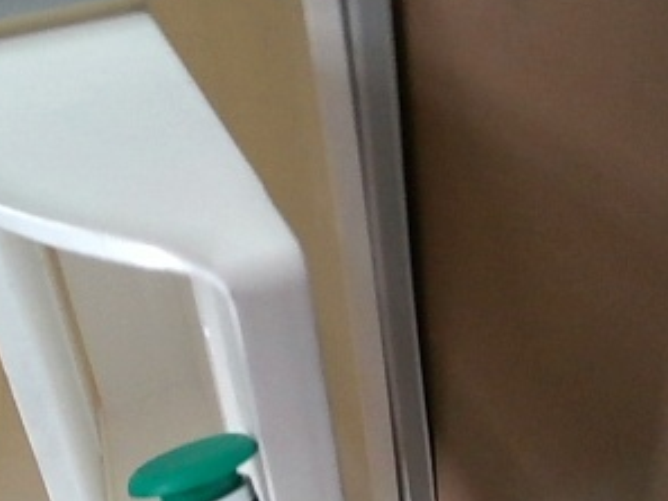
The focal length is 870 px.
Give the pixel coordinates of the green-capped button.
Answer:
(212, 490)
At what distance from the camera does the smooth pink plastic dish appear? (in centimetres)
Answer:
There isn't a smooth pink plastic dish in this view.
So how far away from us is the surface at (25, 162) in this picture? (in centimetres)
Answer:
About 17.9 cm.
